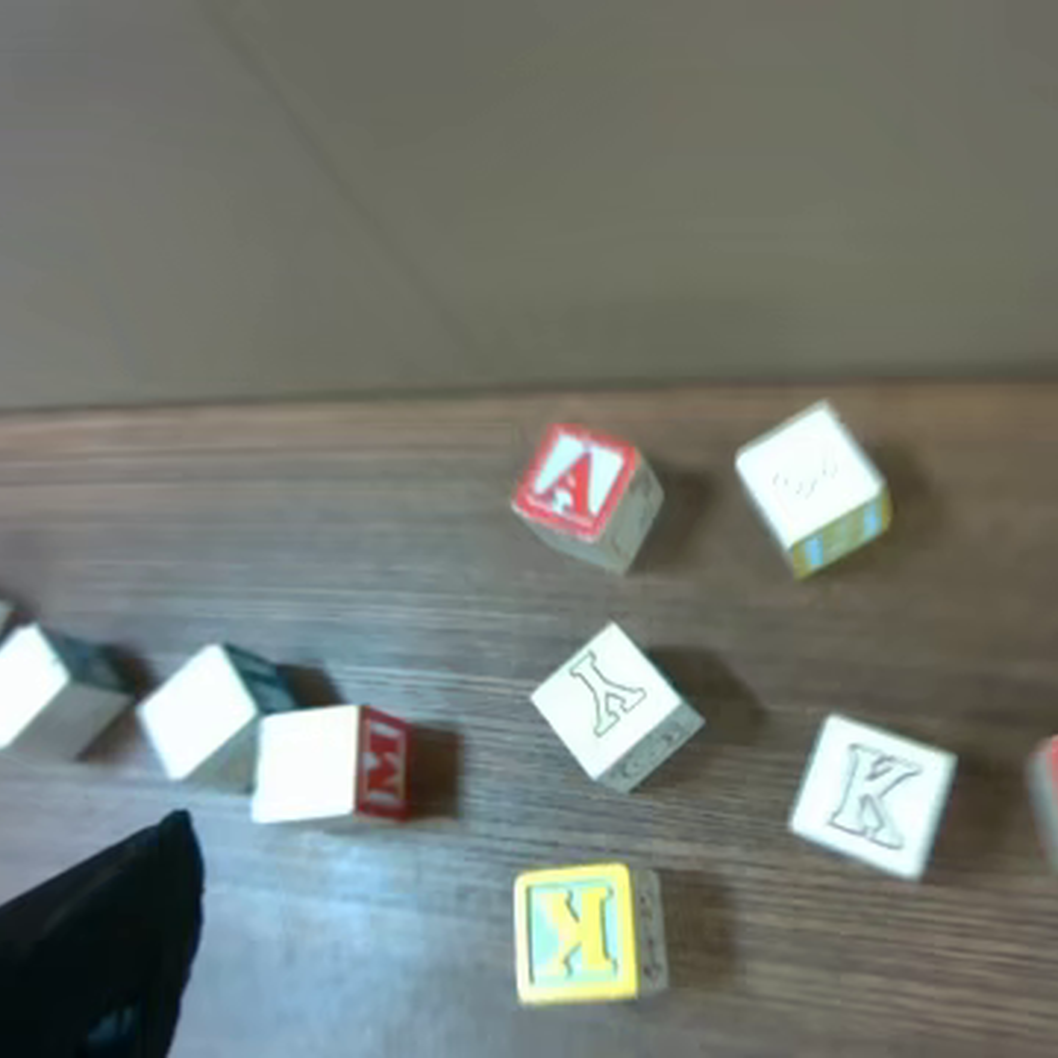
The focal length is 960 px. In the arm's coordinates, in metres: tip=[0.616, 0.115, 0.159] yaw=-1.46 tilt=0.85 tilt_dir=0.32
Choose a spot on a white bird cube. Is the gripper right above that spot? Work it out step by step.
White bird cube: pixel (624, 721)
Spot straight below the gripper: (792, 910)
Error right in the picture ≈ -0.038 m
Error up in the picture ≈ 0.044 m
Picture right, in the arm's axes = (cos(yaw), sin(yaw)) = (cos(-1.46), sin(-1.46)) = (0.111, -0.994)
Picture up, in the arm's axes = (-sin(yaw), cos(yaw)) = (0.994, 0.111)
Move = error right * picture right + error up * picture up = -0.038 * (0.111, -0.994) + 0.044 * (0.994, 0.111) = (0.040, 0.043) m
Target = tip + move = (0.616, 0.115) + (0.040, 0.043) = (0.656, 0.158) m
Distance to move = sqrt(0.040^2 + 0.043^2) = 0.059 m
Lined up (within 0.02 m)? 0.059 >= 0.02, so no
